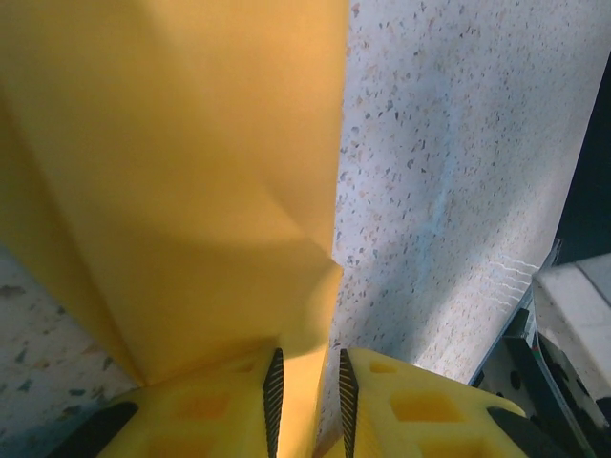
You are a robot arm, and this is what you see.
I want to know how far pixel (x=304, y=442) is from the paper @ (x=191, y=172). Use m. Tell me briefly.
Measured in 3D, the distance from pixel (x=304, y=442) to the paper @ (x=191, y=172) is 0.096 meters.
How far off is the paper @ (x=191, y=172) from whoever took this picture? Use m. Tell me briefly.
From the lens, the paper @ (x=191, y=172) is about 0.064 meters away.
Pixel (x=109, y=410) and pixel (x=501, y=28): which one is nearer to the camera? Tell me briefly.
In the depth comparison of pixel (x=109, y=410) and pixel (x=501, y=28), the closer one is pixel (x=109, y=410).
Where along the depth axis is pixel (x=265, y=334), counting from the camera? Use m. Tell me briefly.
From the lens, pixel (x=265, y=334) is about 0.090 meters away.
